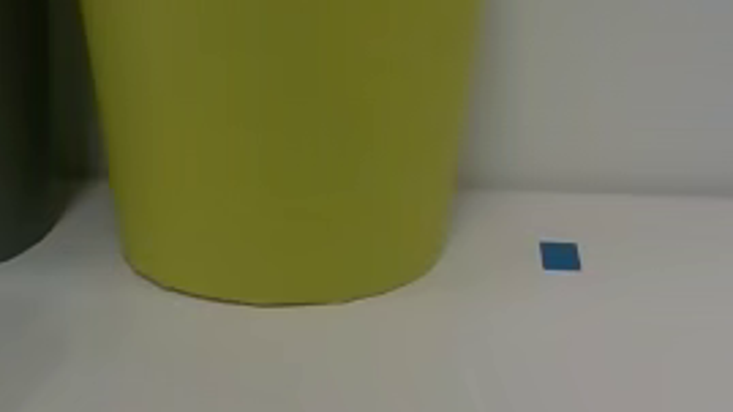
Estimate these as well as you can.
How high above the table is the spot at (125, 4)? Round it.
12 centimetres

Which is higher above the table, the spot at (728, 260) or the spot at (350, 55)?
the spot at (350, 55)

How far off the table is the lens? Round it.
19 centimetres

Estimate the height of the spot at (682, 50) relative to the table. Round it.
8 centimetres

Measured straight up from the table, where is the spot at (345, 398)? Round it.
0 centimetres

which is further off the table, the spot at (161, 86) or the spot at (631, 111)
the spot at (161, 86)

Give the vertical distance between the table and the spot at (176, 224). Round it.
3 centimetres

